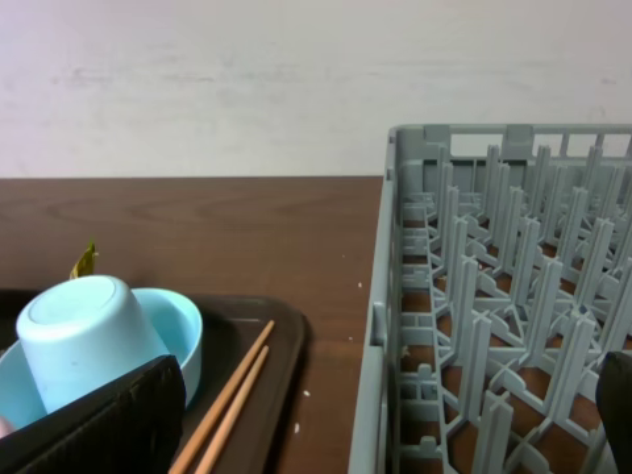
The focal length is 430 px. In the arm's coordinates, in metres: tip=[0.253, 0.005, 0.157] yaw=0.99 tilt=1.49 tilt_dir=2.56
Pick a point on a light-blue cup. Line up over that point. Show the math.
Light-blue cup: pixel (96, 328)
Spot straight below the gripper: below the image
Offset right in the image ≈ -0.159 m
Offset up in the image ≈ 0.111 m
Image right, in the arm's axes = (cos(yaw), sin(yaw)) = (cos(0.99), sin(0.99)) = (0.549, 0.836)
Image up, in the arm's axes = (-sin(yaw), cos(yaw)) = (-0.836, 0.549)
Move = offset right · image right + offset up · image up = -0.159 · (0.549, 0.836) + 0.111 · (-0.836, 0.549) = (-0.180, -0.072) m
Target = tip + move = (0.253, 0.005) + (-0.180, -0.072) = (0.073, -0.067) m
Length of the move = √((-0.180)² + (-0.072)²) = 0.194 m
Lined up before the move (within 0.02 m)? 0.194 ≥ 0.02, so no
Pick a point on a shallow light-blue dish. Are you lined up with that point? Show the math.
Shallow light-blue dish: pixel (11, 395)
Spot straight below the gripper: below the image
Offset right in the image ≈ -0.224 m
Offset up in the image ≈ 0.105 m
Image right, in the arm's axes = (cos(yaw), sin(yaw)) = (cos(0.99), sin(0.99)) = (0.549, 0.836)
Image up, in the arm's axes = (-sin(yaw), cos(yaw)) = (-0.836, 0.549)
Move = offset right · image right + offset up · image up = -0.224 · (0.549, 0.836) + 0.105 · (-0.836, 0.549) = (-0.211, -0.130) m
Target = tip + move = (0.253, 0.005) + (-0.211, -0.130) = (0.042, -0.125) m
Length of the move = √((-0.211)² + (-0.130)²) = 0.248 m
Lined up (within 0.02 m)? 0.248 ≥ 0.02, so no
